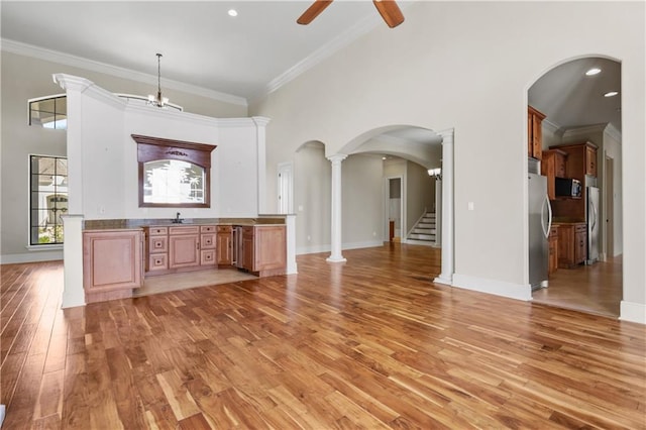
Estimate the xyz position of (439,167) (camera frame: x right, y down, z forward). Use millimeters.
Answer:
(3454, -1420, 9266)

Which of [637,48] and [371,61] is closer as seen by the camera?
[637,48]

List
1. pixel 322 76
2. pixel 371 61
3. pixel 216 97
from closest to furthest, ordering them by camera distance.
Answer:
pixel 371 61 < pixel 322 76 < pixel 216 97

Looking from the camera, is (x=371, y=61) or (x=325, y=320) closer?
(x=325, y=320)

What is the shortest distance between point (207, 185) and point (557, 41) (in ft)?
18.9

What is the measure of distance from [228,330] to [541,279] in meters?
3.95

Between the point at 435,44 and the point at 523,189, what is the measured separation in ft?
7.94

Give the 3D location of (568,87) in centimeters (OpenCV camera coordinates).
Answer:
(392, -204, 499)

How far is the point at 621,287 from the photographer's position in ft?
13.9

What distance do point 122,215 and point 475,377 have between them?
566 cm

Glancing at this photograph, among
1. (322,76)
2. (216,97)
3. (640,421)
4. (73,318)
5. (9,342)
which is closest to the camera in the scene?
(640,421)

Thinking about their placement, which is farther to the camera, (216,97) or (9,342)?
(216,97)

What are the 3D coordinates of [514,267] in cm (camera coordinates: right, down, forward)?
(234, 65, 382)

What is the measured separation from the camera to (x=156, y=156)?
5730 millimetres

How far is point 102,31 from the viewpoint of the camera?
5727 millimetres

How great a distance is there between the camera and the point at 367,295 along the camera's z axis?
3936mm

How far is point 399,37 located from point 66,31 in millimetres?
6036

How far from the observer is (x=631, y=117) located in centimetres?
297

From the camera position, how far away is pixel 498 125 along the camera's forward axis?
12.8 ft

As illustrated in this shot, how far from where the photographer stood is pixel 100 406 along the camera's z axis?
1692mm

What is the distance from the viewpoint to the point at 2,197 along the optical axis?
20.1 feet

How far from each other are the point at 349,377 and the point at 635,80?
12.2 ft

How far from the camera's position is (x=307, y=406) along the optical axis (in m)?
1.70
